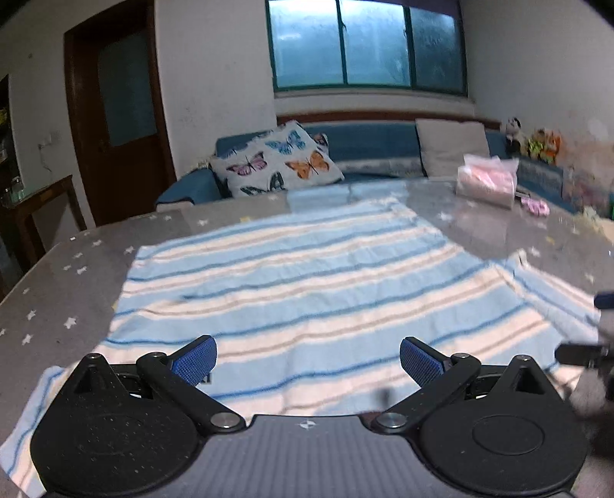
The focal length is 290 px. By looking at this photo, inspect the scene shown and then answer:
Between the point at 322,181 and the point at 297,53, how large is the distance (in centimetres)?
162.5

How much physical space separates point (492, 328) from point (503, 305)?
1.36 inches

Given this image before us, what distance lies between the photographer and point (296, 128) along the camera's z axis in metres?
1.572

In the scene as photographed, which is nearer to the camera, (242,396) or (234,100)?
(242,396)

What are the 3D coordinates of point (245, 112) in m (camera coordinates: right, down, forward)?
(-0.432, -1.083, 1.716)

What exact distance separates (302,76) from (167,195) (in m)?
1.857

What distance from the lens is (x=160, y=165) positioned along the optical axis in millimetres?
1921

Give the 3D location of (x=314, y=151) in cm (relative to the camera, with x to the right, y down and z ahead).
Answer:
(3.3, -67.9, 153.5)

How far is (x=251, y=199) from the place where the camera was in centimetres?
55.6

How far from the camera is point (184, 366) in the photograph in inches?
4.12

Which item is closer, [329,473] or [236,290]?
[329,473]

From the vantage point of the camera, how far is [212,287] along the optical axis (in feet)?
0.973

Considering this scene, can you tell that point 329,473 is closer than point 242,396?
Yes

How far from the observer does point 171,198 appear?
115.9 centimetres

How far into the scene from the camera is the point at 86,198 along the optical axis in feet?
5.855

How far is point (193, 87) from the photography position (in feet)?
5.076

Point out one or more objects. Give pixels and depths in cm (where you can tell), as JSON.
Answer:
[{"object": "blue sofa", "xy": [368, 141], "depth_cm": 176.6}, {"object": "grey star-patterned table", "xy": [57, 290]}, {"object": "butterfly cushion", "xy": [276, 161], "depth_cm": 146.8}]

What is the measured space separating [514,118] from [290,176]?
2.044 m
